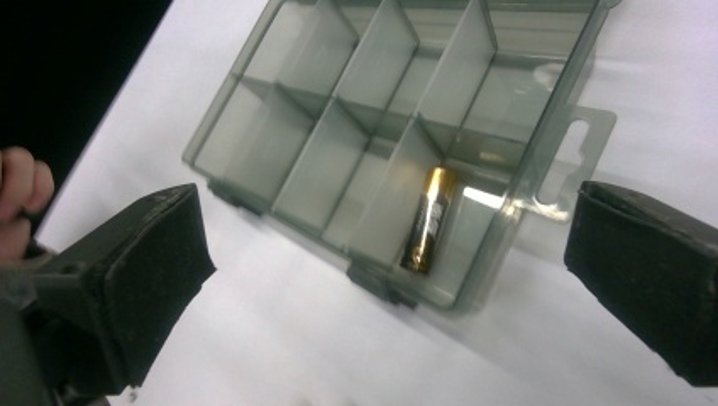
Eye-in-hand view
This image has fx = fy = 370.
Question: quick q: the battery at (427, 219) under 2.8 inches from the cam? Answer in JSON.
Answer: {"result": false}

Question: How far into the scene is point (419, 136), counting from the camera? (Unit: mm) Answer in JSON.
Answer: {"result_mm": 160}

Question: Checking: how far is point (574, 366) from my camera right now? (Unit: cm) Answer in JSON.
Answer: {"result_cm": 13.3}

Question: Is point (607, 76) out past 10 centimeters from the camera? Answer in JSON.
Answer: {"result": true}

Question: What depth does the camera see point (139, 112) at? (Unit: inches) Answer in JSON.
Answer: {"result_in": 14.7}

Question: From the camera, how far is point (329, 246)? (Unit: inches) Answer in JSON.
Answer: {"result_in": 6.1}

